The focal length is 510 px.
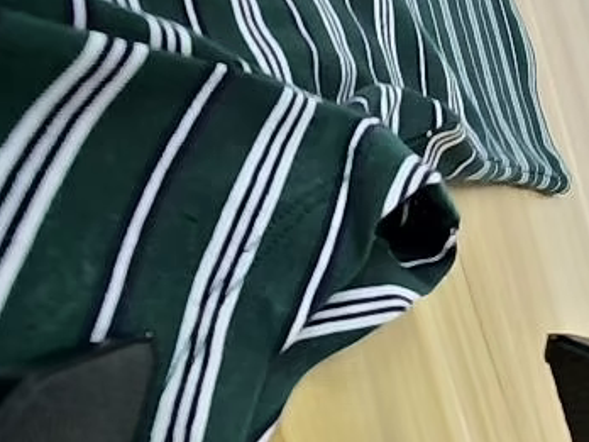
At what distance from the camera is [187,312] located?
106mm

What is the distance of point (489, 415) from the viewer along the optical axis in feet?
0.653

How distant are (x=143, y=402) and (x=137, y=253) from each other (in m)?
0.030

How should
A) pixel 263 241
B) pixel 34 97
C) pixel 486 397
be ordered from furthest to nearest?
pixel 486 397, pixel 263 241, pixel 34 97

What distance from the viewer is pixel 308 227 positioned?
0.118 m

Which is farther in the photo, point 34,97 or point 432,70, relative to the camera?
point 432,70

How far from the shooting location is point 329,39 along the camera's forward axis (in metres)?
0.184

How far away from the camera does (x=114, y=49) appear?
3.94 inches

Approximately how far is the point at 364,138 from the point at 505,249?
164mm

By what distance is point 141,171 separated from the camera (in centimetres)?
10.7

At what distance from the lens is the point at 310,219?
0.387 feet

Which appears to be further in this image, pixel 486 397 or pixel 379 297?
pixel 486 397

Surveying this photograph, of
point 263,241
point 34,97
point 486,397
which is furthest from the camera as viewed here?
point 486,397

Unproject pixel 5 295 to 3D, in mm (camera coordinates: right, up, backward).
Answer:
(-44, -11, -78)

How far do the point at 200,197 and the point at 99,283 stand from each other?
35 millimetres

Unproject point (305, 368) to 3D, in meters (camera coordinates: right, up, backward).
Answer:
(0.003, -0.038, -0.127)

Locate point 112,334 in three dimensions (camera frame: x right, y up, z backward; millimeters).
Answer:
(-31, -19, -85)

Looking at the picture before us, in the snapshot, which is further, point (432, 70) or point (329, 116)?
point (432, 70)

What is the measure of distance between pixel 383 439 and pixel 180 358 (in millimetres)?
79

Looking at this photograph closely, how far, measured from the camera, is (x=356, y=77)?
18.9cm

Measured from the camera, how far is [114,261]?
90 mm

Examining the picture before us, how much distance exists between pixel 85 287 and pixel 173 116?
0.045 meters

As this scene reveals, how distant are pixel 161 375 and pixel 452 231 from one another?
96mm
